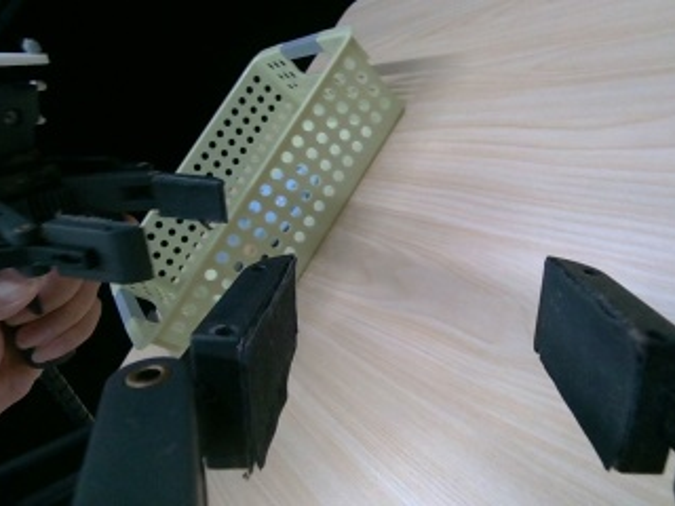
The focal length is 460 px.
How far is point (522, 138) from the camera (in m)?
0.293
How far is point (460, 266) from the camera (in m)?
0.276
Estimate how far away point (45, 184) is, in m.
0.232
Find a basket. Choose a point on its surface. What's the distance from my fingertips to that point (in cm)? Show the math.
Where the fingertips would meet: at (408, 279), depth ≈ 11.2 cm
Basket: at (294, 135), depth ≈ 35.1 cm
Forward = object depth − fingertip depth = 35.1 − 11.2 = 23.9 cm
Right of the fingertips ≈ -6.9 cm
Down from the fingertips ≈ -9.6 cm
Total distance = √(forward² + right² + down²) = √(23.9² + (-6.9)² + (-9.6)²) = 26.7 cm
